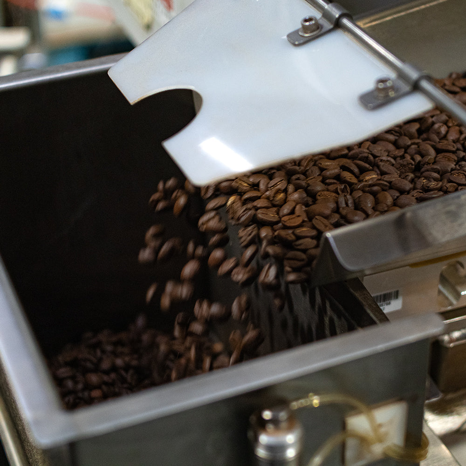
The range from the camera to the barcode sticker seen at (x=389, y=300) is 0.44 m.
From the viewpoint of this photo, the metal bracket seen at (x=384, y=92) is 0.37 m away.
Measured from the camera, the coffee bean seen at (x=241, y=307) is 0.48 m away.
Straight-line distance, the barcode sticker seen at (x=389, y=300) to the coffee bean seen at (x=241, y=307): 0.08 m.
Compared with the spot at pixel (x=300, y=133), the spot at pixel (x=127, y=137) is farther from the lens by 0.16 m.
